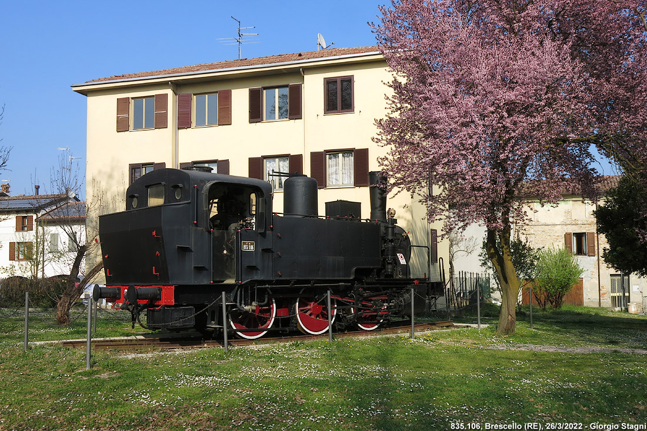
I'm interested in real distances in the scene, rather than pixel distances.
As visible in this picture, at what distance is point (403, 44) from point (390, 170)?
334 centimetres

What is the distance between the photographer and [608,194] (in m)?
22.8

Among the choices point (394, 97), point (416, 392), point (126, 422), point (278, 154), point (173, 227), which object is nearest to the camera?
point (126, 422)

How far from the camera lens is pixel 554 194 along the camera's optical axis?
50.1ft

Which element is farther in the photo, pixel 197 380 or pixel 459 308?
pixel 459 308

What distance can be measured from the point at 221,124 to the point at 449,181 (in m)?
13.9

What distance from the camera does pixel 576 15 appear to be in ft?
49.3

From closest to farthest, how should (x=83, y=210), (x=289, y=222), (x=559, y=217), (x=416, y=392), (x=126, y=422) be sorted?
(x=126, y=422), (x=416, y=392), (x=289, y=222), (x=559, y=217), (x=83, y=210)

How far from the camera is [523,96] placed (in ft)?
45.3

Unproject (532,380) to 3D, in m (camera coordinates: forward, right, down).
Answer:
(9.16, 3.18, 2.52)

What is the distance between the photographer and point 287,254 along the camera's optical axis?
14.1m

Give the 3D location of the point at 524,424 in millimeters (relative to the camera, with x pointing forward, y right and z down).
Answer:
(6832, 2285, 2383)

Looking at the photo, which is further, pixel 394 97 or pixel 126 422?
pixel 394 97

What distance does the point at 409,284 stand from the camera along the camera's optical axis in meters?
17.5

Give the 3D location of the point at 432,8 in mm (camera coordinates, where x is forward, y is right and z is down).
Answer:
(15492, 2815, -5342)

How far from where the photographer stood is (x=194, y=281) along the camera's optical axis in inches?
479

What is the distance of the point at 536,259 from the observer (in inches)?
1246

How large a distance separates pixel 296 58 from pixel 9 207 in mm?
34391

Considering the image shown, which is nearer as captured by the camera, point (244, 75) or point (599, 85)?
point (599, 85)

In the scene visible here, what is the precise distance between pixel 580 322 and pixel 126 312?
1722cm

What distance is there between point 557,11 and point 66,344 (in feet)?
45.7

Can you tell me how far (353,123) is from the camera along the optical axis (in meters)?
24.5

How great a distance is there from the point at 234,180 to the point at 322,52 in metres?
14.5
